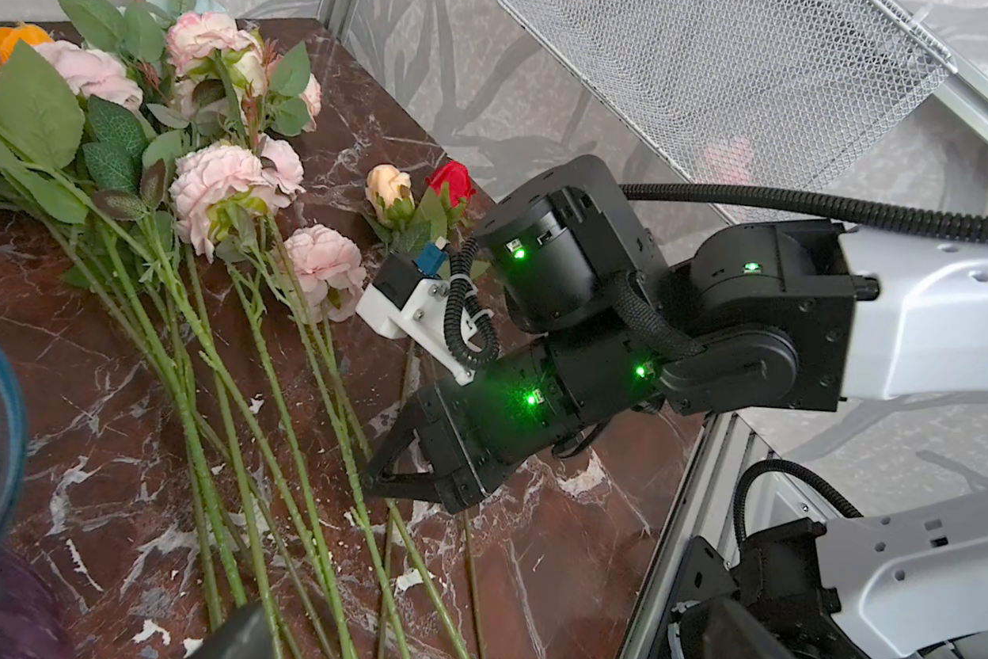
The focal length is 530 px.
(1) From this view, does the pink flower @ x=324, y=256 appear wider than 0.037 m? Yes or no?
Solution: yes
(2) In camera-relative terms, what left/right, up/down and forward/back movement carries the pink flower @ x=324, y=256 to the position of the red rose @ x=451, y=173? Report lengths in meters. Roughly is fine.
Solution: right 0.09 m, up 0.11 m, forward 0.17 m
